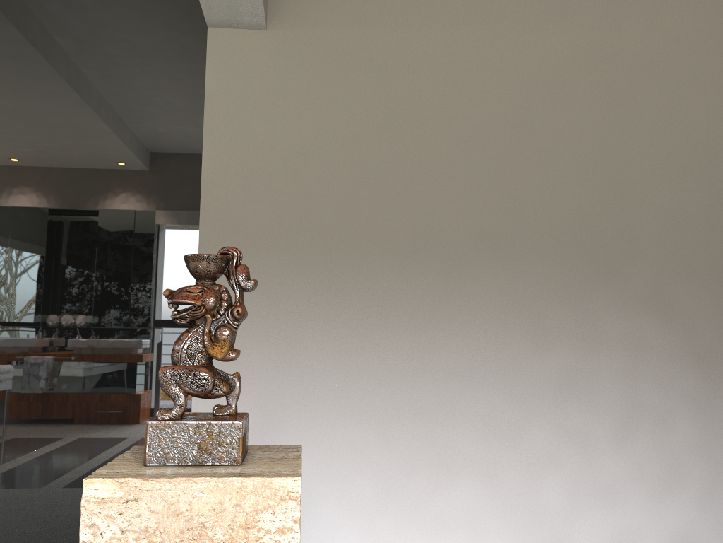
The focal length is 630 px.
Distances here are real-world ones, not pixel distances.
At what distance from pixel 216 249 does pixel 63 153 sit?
790mm

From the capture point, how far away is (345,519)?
2680 millimetres

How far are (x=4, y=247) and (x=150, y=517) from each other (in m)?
2.17

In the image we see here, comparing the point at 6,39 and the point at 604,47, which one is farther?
the point at 604,47

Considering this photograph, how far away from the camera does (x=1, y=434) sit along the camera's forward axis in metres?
2.59

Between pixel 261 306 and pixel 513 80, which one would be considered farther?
pixel 513 80

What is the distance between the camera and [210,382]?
42.6 inches

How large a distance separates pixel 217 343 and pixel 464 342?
1.86 meters

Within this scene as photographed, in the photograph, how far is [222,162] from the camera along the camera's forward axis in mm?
2804

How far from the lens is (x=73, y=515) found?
2584 millimetres

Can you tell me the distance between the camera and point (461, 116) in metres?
2.93

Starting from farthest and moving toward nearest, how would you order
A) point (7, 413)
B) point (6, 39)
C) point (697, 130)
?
point (697, 130), point (6, 39), point (7, 413)

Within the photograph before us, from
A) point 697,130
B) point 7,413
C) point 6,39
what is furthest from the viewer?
point 697,130

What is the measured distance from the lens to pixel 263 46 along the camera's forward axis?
2882mm

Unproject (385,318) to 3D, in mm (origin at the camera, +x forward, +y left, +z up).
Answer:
(2793, -109, -237)

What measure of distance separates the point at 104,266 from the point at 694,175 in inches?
109

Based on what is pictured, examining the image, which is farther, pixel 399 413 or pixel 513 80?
pixel 513 80

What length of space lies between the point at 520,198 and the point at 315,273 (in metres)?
1.01

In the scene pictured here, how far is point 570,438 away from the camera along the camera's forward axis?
281 cm

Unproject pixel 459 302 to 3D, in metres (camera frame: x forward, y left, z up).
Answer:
(2.83, -0.45, -0.17)

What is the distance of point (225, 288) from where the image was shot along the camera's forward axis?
113 centimetres

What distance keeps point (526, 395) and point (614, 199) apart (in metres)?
1.01

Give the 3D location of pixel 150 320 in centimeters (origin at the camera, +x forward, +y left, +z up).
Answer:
(270, 91, -24)
